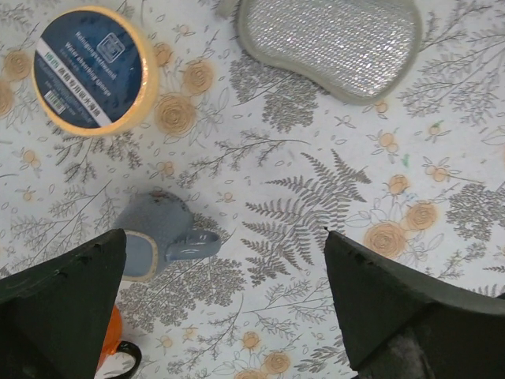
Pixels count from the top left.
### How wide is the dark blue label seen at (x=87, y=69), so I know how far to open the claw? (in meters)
0.094 m

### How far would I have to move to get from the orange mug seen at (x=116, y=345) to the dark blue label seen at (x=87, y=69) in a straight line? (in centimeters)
27.7 cm

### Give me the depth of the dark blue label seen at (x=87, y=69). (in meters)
0.283 m

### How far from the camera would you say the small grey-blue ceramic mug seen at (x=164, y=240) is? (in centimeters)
26.9 cm

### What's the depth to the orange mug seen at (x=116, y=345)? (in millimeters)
359 mm

